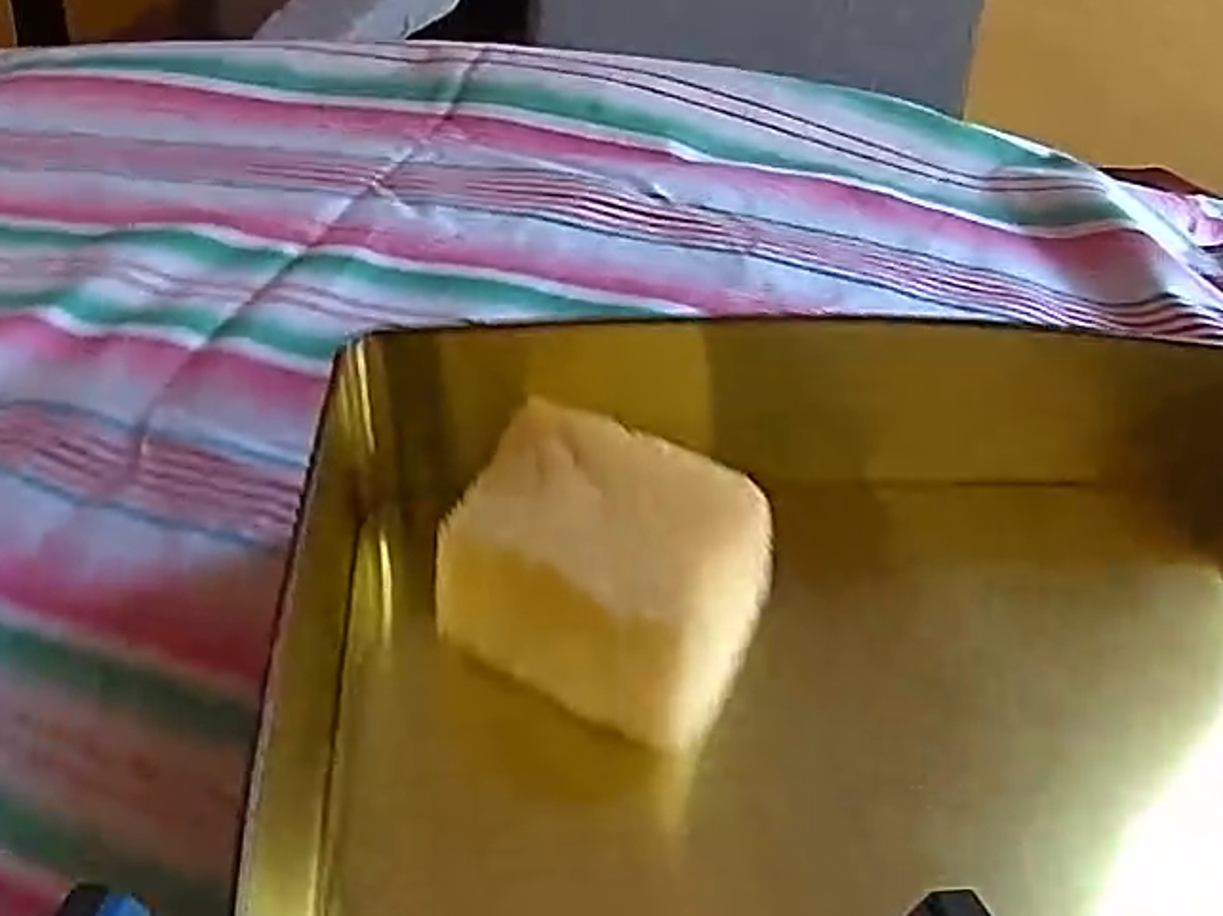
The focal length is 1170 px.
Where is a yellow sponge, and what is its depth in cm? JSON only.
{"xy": [606, 566], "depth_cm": 23.9}
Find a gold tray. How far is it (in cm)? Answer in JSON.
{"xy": [1124, 635], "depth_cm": 26.9}
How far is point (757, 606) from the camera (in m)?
0.276
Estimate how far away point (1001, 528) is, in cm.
29.5
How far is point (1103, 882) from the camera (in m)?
0.221
